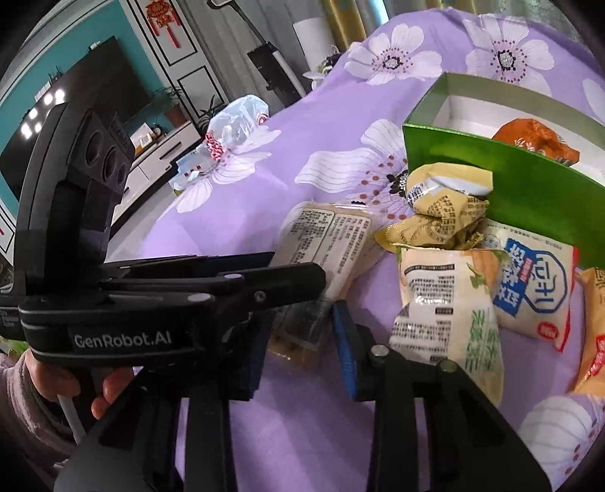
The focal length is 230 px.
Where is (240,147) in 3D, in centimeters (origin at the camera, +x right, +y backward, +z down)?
(-10.5, -35.1, -16.6)

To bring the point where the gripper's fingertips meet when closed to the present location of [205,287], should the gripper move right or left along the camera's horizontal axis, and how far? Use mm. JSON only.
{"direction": "left", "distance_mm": 35}

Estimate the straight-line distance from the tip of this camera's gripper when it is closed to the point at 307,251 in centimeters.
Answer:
3.5

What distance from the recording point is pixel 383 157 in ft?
0.692

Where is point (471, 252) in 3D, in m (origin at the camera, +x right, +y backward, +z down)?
(0.084, -0.095, 0.002)

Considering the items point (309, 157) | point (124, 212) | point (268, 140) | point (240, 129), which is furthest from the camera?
point (124, 212)

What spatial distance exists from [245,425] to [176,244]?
0.650 feet

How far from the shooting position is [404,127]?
12.2cm

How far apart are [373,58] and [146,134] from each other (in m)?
1.964

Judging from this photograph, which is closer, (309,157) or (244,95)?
(309,157)

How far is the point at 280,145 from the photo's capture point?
0.304 meters

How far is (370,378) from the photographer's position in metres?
0.068

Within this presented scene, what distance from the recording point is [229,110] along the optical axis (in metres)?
0.636

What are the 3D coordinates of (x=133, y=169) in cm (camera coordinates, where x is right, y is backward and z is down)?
(-142.3, -147.1, -64.9)

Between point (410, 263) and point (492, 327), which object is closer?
point (492, 327)

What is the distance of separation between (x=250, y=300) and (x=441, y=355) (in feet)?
0.274

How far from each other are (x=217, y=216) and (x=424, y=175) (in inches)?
8.11

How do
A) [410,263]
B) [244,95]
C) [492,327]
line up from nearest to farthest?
[492,327] < [410,263] < [244,95]

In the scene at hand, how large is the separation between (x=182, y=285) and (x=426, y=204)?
118mm

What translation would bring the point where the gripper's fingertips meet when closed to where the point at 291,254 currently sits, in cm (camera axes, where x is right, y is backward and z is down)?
(-0.8, -0.9, -3.2)

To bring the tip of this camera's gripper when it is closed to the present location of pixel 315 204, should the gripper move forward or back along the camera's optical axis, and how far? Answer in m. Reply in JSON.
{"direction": "forward", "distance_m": 0.022}

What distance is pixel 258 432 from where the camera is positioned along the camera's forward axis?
96 mm

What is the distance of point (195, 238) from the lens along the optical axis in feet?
0.742

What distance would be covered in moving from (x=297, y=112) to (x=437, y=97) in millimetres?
269

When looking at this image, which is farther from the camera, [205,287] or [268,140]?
[268,140]

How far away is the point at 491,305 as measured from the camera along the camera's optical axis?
0.075 metres

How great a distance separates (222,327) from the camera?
64mm
